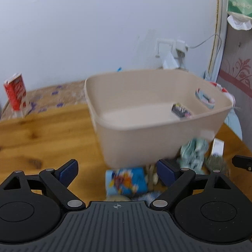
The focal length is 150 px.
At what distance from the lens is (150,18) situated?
0.48 meters

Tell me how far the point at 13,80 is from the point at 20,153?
0.674 feet

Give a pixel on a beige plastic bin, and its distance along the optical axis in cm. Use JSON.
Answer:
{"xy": [159, 124], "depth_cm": 17.8}

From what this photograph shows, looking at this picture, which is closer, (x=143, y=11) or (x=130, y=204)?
(x=130, y=204)

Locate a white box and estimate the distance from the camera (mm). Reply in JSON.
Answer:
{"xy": [218, 147], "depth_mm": 286}

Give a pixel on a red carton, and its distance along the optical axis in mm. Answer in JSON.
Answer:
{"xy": [15, 91], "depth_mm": 312}

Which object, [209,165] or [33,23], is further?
[33,23]

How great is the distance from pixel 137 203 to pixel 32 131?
364 mm

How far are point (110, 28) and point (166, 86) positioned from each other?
33.4cm

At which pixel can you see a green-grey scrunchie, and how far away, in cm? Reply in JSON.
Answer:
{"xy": [195, 153], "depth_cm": 22.8}

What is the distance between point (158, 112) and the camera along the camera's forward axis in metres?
0.39

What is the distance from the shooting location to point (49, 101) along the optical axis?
439mm

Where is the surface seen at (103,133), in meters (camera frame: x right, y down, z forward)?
(-0.029, 0.009, 0.188)

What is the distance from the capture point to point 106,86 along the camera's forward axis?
1.089ft

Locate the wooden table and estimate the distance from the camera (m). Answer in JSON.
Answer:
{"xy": [40, 140], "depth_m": 0.304}

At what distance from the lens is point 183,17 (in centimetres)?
50.0

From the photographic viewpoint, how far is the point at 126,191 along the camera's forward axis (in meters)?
0.20

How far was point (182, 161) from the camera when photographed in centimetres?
23.6

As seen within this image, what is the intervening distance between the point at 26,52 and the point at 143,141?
1.853 feet

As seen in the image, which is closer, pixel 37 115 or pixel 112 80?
pixel 112 80

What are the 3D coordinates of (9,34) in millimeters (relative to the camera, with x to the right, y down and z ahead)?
(-446, -362, 335)

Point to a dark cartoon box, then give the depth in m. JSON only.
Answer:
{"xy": [181, 111], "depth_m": 0.373}

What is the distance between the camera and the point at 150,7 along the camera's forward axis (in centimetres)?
44.6
